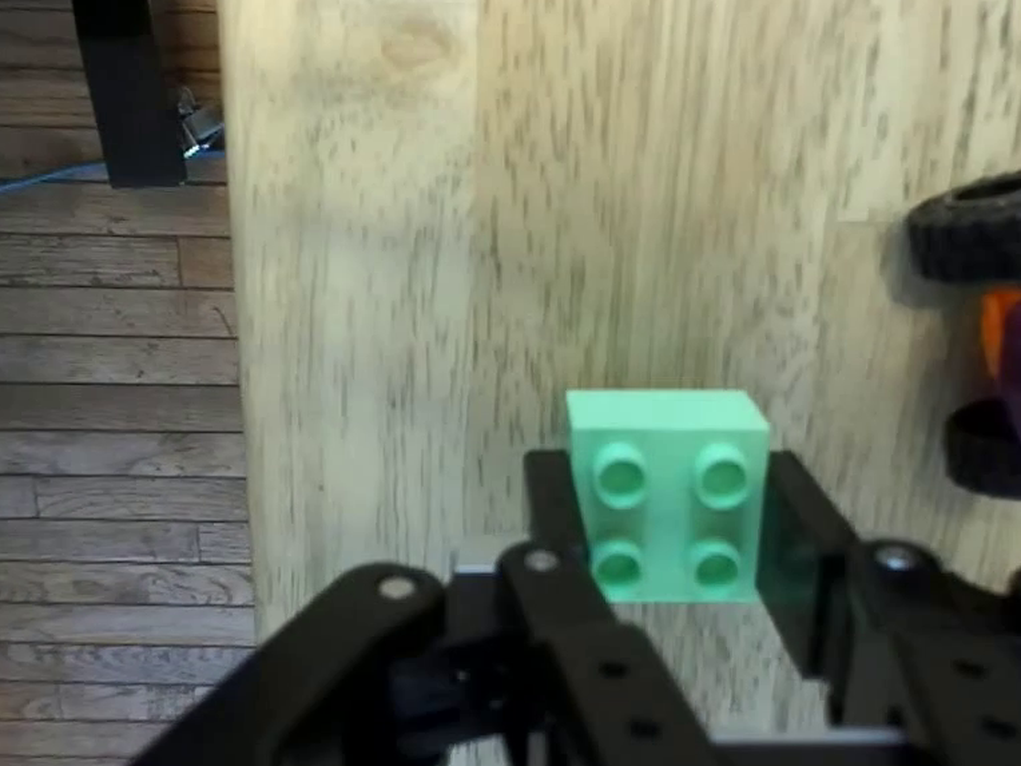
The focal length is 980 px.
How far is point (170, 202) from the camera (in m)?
1.101
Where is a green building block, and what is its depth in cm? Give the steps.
Pixel: (668, 445)
Opposite edges: (668, 391), (668, 600)
Size in the image = 600 − 391 = 209 px
Actual size ≈ 3.5 cm
Distance = focal length × actual size / size in the image = 980 × 3.5 / 209 = 16.4 cm
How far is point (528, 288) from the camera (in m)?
0.179
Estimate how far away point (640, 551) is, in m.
0.159
